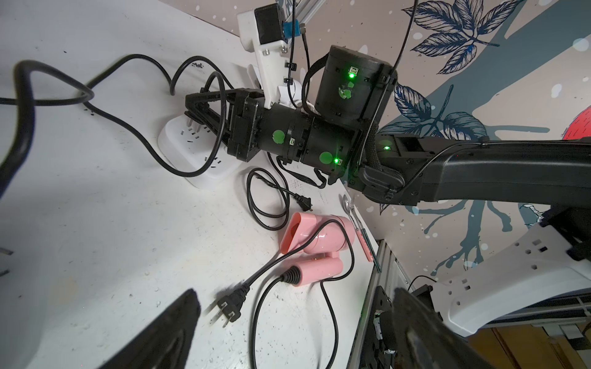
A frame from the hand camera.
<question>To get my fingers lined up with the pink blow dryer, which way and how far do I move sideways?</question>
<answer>4.6 cm right</answer>
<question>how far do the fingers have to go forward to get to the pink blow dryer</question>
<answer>18.7 cm</answer>
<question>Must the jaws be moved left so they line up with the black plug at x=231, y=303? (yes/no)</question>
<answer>yes</answer>
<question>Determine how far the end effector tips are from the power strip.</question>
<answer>24.4 cm</answer>
